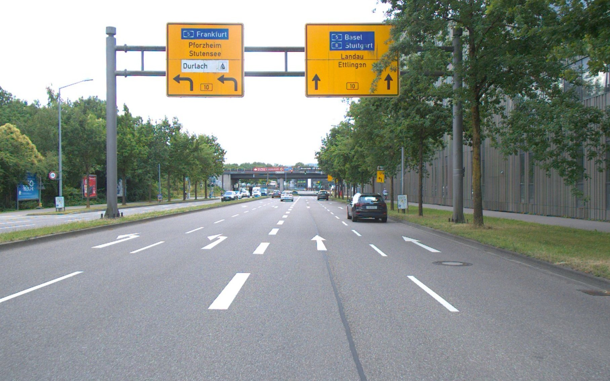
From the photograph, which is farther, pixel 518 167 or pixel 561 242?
pixel 518 167

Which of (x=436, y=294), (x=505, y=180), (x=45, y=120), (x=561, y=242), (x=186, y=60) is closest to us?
(x=436, y=294)

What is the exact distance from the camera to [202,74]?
74.7 ft

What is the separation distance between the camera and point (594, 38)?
31.5 ft

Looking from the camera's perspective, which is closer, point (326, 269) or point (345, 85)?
point (326, 269)

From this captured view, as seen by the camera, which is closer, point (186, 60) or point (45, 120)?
point (186, 60)

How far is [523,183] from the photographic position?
32.6m

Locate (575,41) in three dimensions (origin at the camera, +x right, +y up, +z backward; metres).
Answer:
(5.21, 2.74, -10.33)

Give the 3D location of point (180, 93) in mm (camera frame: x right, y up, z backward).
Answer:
(-5199, 3873, -22830)

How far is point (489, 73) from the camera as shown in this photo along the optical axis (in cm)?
1986

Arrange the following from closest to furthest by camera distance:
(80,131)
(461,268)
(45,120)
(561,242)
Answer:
(461,268) < (561,242) < (80,131) < (45,120)

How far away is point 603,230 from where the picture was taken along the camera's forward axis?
17638 mm

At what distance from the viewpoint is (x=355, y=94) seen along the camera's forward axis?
22.9 m

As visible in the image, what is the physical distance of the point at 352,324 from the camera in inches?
248

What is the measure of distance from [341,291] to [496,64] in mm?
12106

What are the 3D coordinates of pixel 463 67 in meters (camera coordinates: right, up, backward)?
(5.50, 4.08, -18.69)

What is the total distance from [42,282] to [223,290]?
300 centimetres

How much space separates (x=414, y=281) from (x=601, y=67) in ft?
15.7

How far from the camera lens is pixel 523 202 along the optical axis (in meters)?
32.6

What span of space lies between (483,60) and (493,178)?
20326mm

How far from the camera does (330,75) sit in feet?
74.8

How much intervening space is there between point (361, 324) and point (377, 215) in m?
20.3

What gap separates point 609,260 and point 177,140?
71.9 meters
